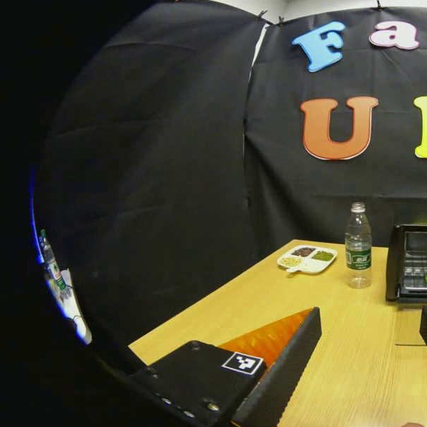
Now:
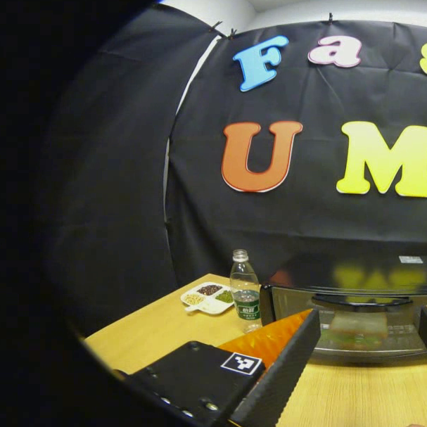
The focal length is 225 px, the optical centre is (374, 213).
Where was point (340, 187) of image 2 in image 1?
[418, 153]
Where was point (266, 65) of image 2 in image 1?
[330, 48]
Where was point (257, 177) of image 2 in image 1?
[340, 146]
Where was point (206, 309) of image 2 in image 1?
[306, 269]
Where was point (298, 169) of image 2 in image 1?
[378, 138]
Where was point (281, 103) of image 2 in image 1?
[353, 81]
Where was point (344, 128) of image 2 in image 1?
[416, 102]
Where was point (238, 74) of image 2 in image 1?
[302, 57]
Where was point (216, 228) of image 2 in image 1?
[300, 196]
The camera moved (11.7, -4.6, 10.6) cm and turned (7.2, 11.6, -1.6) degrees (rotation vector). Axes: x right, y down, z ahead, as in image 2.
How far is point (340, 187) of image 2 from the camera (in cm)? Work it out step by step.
In image 1: (418, 153)
Lens distortion: too large to triangulate
Depth by eye ≈ 71.4 cm
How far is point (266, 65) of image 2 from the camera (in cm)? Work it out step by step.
In image 1: (330, 48)
Lens distortion: too large to triangulate
Depth by eye ≈ 64.0 cm
